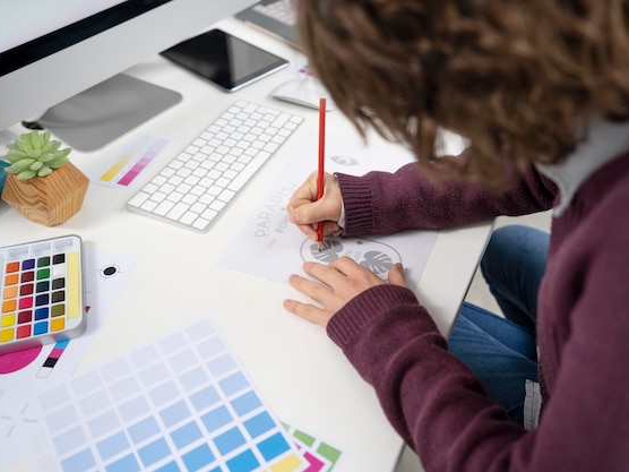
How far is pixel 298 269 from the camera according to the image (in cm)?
66

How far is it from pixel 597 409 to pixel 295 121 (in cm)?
59

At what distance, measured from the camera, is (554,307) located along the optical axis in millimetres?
446

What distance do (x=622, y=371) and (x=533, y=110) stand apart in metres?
0.18

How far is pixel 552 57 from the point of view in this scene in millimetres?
347

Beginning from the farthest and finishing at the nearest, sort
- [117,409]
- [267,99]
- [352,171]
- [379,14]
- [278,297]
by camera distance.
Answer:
1. [267,99]
2. [352,171]
3. [278,297]
4. [117,409]
5. [379,14]

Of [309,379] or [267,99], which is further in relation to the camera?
[267,99]

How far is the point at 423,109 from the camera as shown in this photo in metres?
0.41

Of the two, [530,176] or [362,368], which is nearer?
[362,368]

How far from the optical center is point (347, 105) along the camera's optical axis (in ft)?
1.44

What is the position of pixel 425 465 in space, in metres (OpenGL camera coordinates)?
(0.09, -0.19, -0.50)

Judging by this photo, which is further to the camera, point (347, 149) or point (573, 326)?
point (347, 149)

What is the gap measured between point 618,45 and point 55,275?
0.56 m

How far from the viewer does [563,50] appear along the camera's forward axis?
35 cm

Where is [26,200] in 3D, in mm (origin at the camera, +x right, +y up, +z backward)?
(-340, 41, -705)

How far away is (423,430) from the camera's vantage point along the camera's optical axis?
489 millimetres

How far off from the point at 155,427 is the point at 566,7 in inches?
17.7

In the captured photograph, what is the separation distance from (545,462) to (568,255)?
149 mm

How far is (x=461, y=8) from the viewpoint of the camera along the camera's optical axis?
14.1 inches

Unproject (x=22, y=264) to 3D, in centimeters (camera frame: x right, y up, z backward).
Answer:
(-32, -3, -65)

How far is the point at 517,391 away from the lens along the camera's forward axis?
69 cm

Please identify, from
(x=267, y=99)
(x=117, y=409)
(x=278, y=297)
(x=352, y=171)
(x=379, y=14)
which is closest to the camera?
(x=379, y=14)

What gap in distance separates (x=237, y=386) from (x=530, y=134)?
0.34 meters
